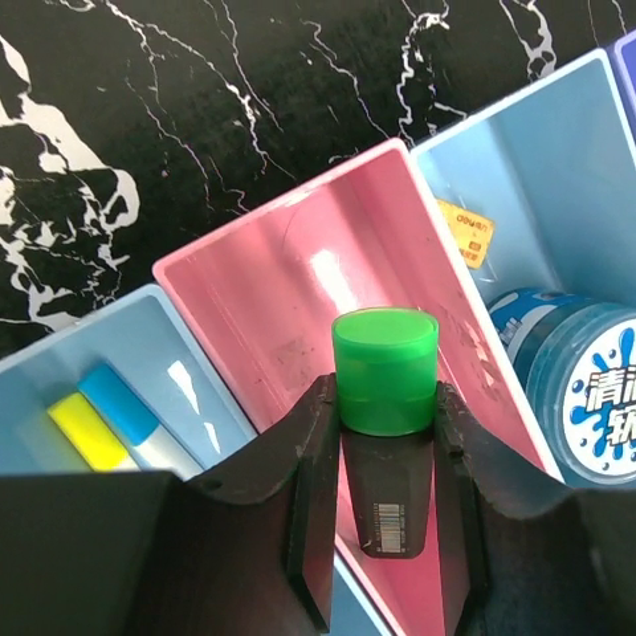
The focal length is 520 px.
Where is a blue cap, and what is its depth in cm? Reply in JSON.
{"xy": [105, 390], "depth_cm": 18.5}
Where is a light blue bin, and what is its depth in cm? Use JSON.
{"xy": [546, 164], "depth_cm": 20.7}
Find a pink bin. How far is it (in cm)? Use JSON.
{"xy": [355, 239], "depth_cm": 20.9}
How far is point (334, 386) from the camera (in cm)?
13.6
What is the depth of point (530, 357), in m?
0.187
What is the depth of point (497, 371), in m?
0.166
